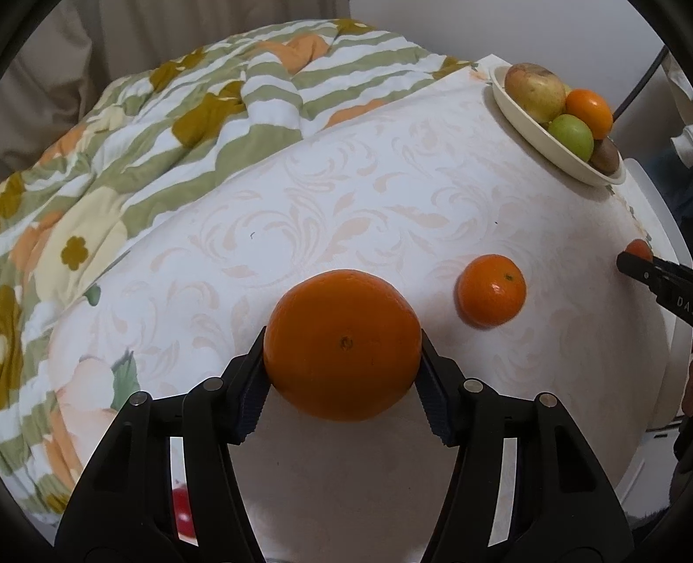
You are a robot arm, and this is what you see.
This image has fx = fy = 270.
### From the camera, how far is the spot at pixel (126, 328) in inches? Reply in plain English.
Along the camera's viewing axis, the spot at pixel (126, 328) is 4.9 in out.

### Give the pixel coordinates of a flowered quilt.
(126, 162)

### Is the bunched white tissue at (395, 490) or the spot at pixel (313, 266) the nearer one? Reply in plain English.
The camera can't see the bunched white tissue from here.

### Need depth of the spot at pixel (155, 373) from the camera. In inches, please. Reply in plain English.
Measured from the camera, the spot at pixel (155, 373) is 4.6 in away.

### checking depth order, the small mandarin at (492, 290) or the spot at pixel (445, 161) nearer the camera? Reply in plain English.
Of the small mandarin at (492, 290) and the spot at pixel (445, 161), the lower depth value goes to the small mandarin at (492, 290).

